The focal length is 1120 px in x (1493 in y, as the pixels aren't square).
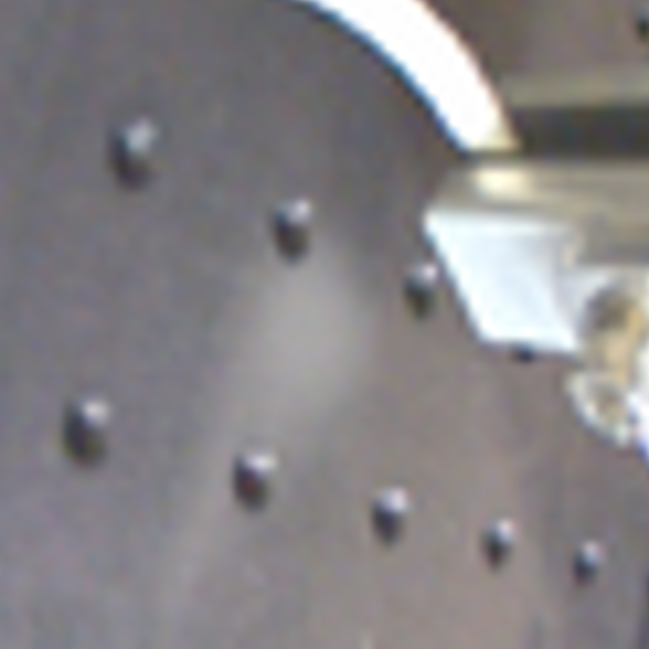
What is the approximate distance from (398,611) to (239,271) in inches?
1.84

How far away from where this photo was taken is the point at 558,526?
18.4 centimetres

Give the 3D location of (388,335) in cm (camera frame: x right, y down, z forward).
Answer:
(0.9, 0.1, 15.7)

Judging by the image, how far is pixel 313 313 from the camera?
147mm

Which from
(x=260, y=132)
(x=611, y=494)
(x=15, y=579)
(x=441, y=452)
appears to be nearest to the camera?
(x=15, y=579)

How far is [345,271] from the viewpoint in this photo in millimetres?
151

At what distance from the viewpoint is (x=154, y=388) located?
0.13m

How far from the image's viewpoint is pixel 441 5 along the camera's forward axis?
0.533ft

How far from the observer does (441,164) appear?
0.535 ft

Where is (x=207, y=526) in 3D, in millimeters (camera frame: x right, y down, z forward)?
(-14, 19, 137)

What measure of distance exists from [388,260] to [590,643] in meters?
0.07

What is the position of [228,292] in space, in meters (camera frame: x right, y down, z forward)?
(-0.012, -0.003, 0.138)

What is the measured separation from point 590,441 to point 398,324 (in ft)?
0.16

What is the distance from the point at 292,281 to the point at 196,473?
0.02 m

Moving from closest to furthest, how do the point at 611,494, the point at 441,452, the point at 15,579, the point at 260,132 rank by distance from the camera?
1. the point at 15,579
2. the point at 260,132
3. the point at 441,452
4. the point at 611,494

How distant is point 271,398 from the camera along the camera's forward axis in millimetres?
143

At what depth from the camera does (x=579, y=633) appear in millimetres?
190

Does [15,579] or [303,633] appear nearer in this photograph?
[15,579]

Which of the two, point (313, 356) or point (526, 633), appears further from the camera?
point (526, 633)

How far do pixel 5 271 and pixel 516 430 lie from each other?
0.09 metres

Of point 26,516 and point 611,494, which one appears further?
point 611,494

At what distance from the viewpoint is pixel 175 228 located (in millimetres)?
133
